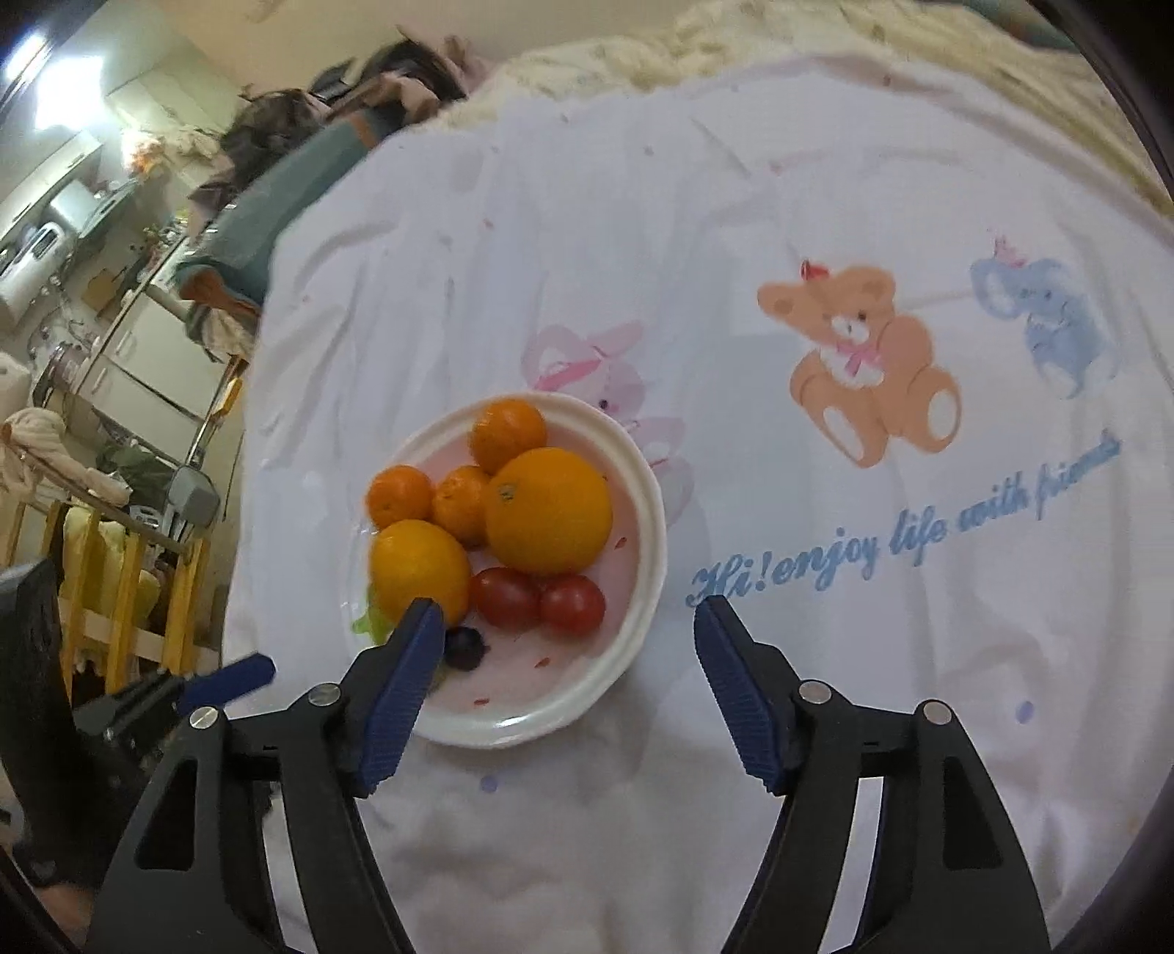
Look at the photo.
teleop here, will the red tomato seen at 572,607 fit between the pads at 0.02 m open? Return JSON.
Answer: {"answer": false}
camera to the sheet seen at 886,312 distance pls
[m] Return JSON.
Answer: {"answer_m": 0.200}
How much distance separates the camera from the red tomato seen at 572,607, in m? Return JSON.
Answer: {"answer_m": 0.198}
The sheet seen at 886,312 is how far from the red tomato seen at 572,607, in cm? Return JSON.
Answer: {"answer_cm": 23.9}
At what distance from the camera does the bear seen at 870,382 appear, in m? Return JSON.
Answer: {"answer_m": 0.193}
